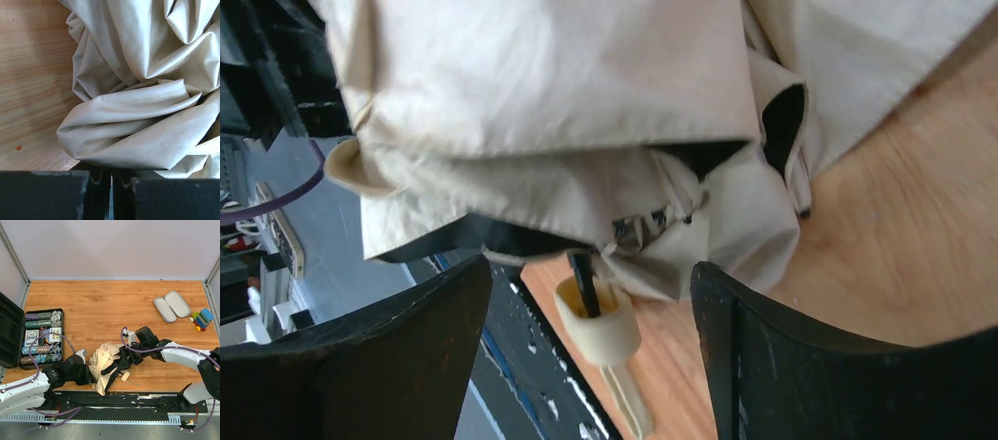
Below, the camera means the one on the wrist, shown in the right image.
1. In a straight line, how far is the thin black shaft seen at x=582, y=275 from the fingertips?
0.016 m, roughly.
